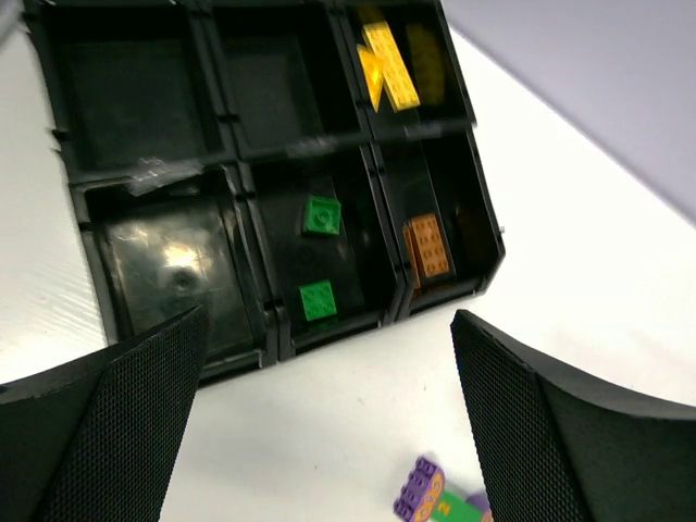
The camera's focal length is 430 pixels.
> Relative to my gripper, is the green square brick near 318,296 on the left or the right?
Confirmed: left.
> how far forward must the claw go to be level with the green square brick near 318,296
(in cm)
Estimated 16 cm.
